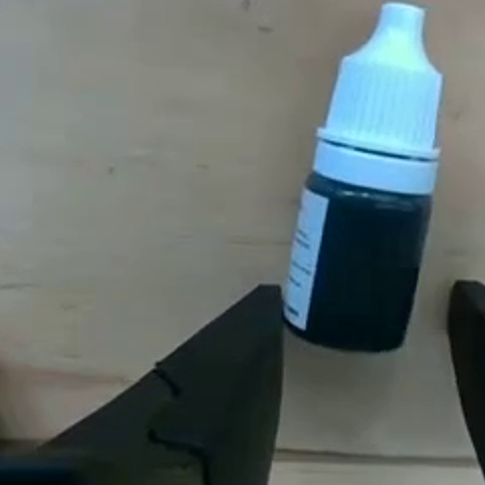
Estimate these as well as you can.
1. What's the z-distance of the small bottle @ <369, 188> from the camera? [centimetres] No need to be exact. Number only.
9
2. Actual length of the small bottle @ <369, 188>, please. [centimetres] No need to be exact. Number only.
5
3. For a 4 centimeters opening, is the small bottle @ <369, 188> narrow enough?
yep
